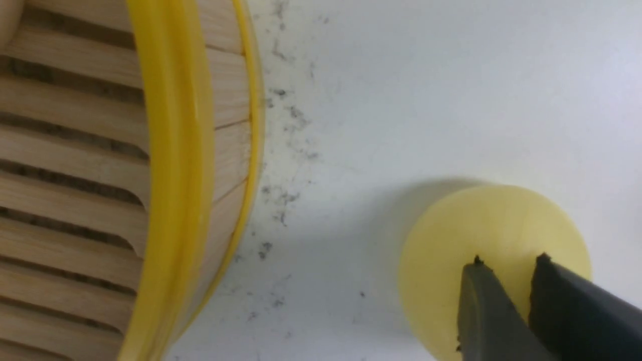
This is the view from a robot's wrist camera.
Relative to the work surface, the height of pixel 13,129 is 3.2cm.
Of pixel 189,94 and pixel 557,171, pixel 557,171 is lower.
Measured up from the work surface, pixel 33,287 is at 3.3cm.
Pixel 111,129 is 3.2cm above the work surface.
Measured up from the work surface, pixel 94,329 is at 3.4cm.
